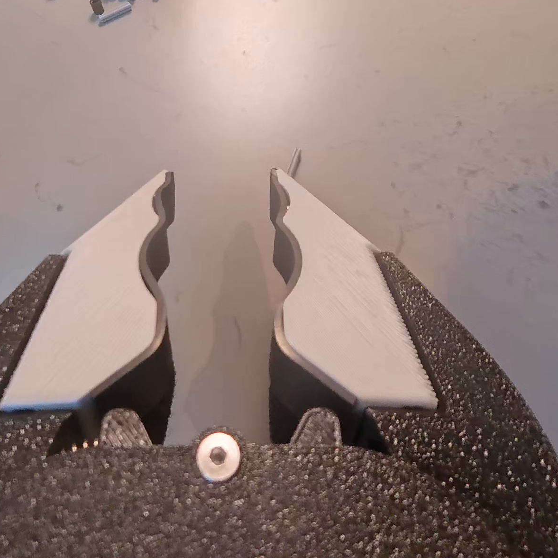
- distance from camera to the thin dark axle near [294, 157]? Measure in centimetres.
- ~19.4 centimetres
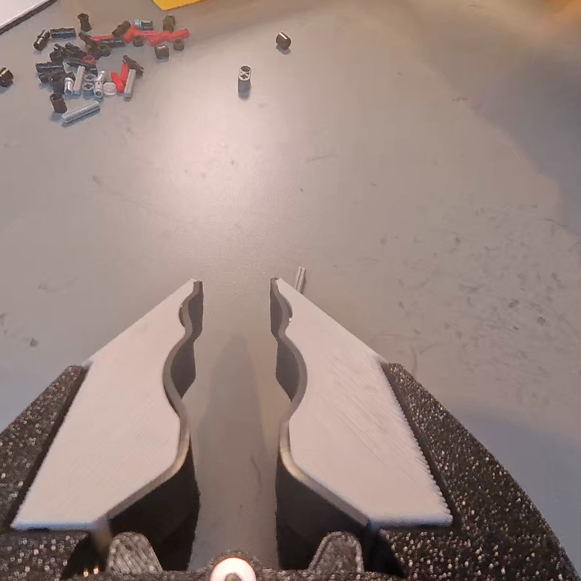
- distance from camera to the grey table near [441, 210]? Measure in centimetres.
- ~24.4 centimetres
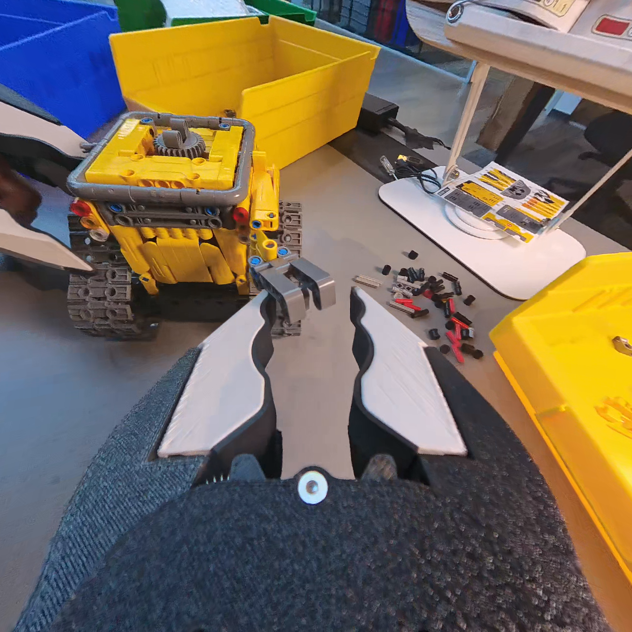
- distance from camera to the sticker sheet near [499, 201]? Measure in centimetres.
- ~35.3 centimetres
